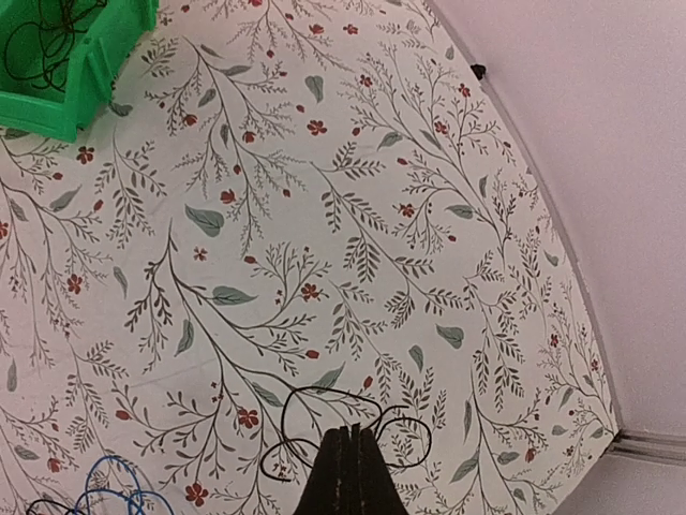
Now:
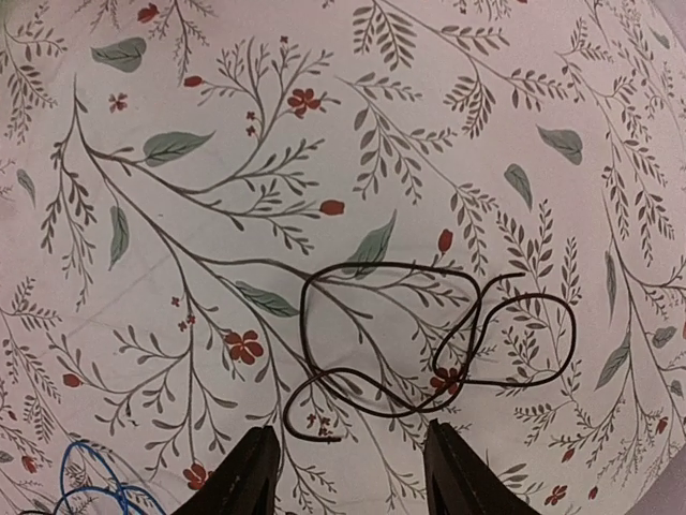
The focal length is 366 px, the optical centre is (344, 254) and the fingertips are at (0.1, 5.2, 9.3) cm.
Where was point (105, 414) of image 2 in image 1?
[142, 441]
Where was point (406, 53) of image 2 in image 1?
[371, 272]
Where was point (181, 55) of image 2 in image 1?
[245, 239]
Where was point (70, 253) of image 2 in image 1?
[147, 337]
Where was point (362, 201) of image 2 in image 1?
[328, 354]
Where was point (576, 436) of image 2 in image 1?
[435, 510]
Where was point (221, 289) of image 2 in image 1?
[243, 384]
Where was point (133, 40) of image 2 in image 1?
[215, 213]
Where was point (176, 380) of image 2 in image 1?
[201, 429]
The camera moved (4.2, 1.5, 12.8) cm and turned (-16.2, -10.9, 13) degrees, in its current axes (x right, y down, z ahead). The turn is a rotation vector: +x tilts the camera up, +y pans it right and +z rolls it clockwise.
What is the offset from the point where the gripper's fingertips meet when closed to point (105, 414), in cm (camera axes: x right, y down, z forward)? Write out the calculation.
Same point in image 1: (142, 441)
Lens distortion: too large to triangulate
Depth ~ 13.9 cm
Right of the camera ~ -11.6 cm
Down from the camera ~ 7.7 cm
Offset = (right, down, depth) - fingertips = (-11.6, 7.7, 13.9) - (0.1, 5.2, 9.3) = (-11.7, 2.5, 4.6) cm
If I closed now, would that point be between the fingertips? no
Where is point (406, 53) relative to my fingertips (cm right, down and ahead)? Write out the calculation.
Same point in image 1: (371, 272)
Lens distortion: too large to triangulate
Depth ~ 14.9 cm
Right of the camera ~ 2.9 cm
Down from the camera ~ -9.3 cm
Offset = (right, down, depth) - fingertips = (2.9, -9.3, 14.9) - (0.1, 5.2, 9.3) = (2.8, -14.5, 5.6) cm
If I closed now, would that point be between the fingertips? no
